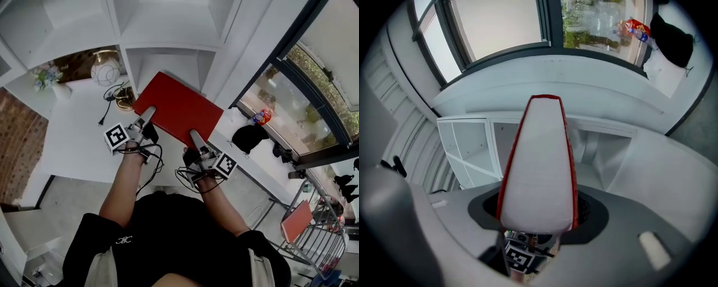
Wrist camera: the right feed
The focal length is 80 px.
Operator: How far back from the lens is the book near x=539, y=168? (Unit: mm)
Robot: 78 millimetres.
Operator: Estimate the distance that separates the book near x=539, y=168 and point x=603, y=100. (Unit: mm)
Robot: 436 millimetres.
Operator: Calculate the distance from point x=537, y=64 to point x=529, y=184. (Unit: mm)
Robot: 428 millimetres.
Operator: Give me the direct distance from point x=615, y=139 to point x=580, y=66. (Unit: mm)
Robot: 327 millimetres.
Operator: I'd like the distance from the camera to point x=466, y=91. (Unit: mm)
Robot: 457 millimetres.
